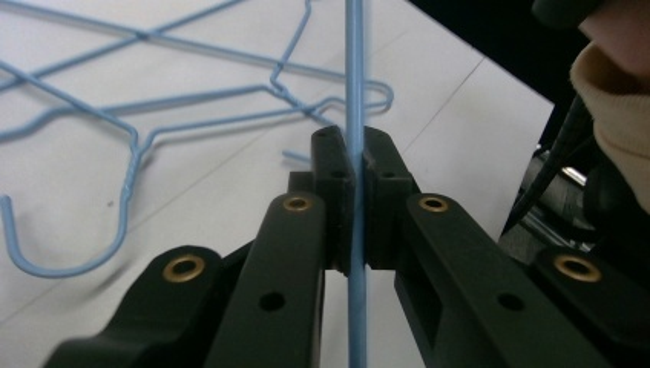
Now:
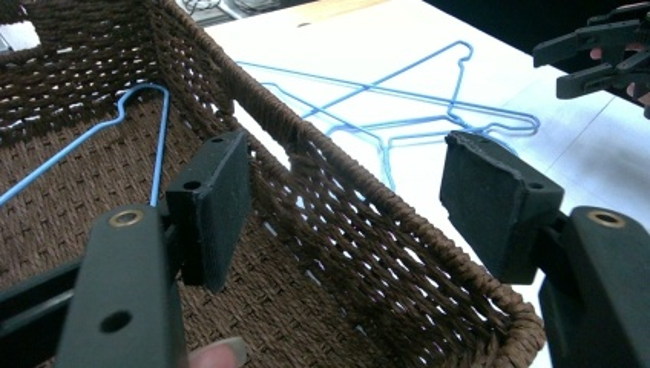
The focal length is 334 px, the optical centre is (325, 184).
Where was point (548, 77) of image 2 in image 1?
[418, 27]
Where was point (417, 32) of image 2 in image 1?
out of view
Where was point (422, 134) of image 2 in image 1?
[219, 119]
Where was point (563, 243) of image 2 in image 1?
on the gripper
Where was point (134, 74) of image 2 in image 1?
out of view
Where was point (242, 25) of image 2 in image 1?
out of view
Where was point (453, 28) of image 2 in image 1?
out of view
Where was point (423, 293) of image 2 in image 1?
out of view
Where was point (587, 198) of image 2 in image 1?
hidden
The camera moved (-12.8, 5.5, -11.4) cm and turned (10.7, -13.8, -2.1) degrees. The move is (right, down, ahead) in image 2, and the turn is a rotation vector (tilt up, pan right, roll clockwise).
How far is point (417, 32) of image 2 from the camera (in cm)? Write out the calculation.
In image 1: out of view, so can't triangulate
Estimated depth ≈ 55.2 cm
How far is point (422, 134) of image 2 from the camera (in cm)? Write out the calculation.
In image 1: (219, 119)
Lens distortion: small
Without the rotation = (219, 119) rotated by (-10.7, 13.8, 2.1) degrees = (305, 182)
Parallax in x = 305 - 422 = -117 px
Pixels from centre = 305 - 325 = -20 px
Depth = (focal length × move right - pixels from centre × move ahead) / parallax = (334 × (-12.8) - (-20) × (-11.4)) / (-117) = (-4275.2 - 228) / (-117) = -4503.2 / (-117) = 38.5 cm
